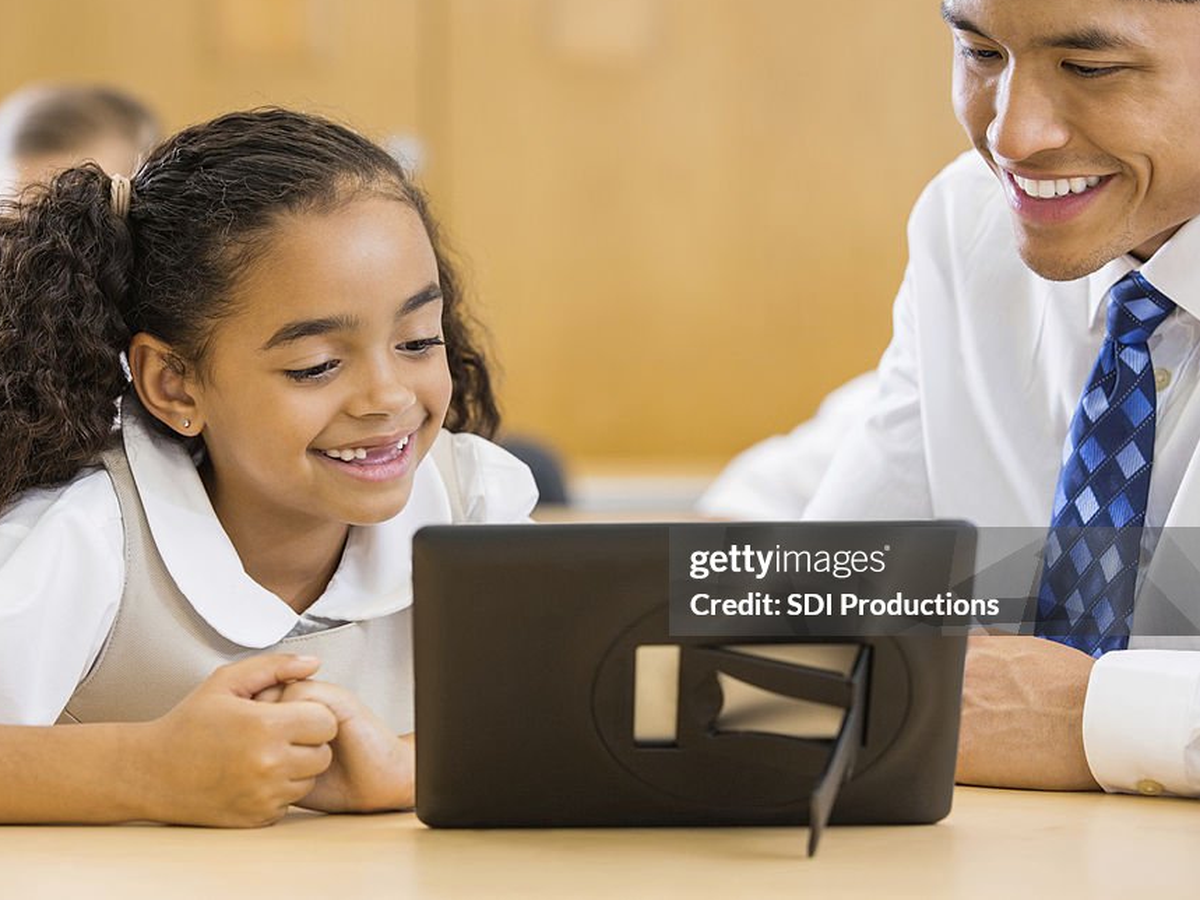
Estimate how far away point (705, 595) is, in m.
1.480
